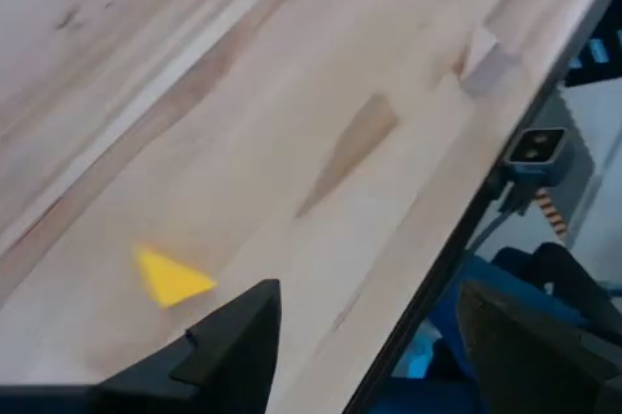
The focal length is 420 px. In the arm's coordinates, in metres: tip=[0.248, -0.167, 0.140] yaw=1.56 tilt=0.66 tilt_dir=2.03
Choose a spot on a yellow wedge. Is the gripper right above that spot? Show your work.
Yellow wedge: at (172, 275)
Spot straight below the gripper: (199, 247)
Offset right in the image ≈ -0.022 m
Offset up in the image ≈ -0.009 m
Image right, in the arm's axes = (cos(yaw), sin(yaw)) = (cos(1.56), sin(1.56)) = (0.011, 1.000)
Image up, in the arm's axes = (-sin(yaw), cos(yaw)) = (-1.000, 0.011)
Move = offset right * image right + offset up * image up = -0.022 * (0.011, 1.000) + (-0.009) * (-1.000, 0.011) = (0.009, -0.022) m
New position = tip + move = (0.248, -0.167) + (0.009, -0.022) = (0.257, -0.189) m
Distance to move = sqrt(0.009^2 + (-0.022)^2) = 0.024 m
Lined up (within 0.02 m)? 0.024 >= 0.02, so no
